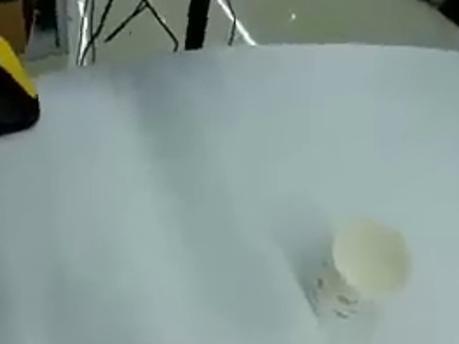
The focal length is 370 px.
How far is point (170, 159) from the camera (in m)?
0.396
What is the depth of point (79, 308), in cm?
27.1
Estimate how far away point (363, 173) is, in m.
0.462
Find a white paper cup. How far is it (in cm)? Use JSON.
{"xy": [367, 266], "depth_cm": 27.7}
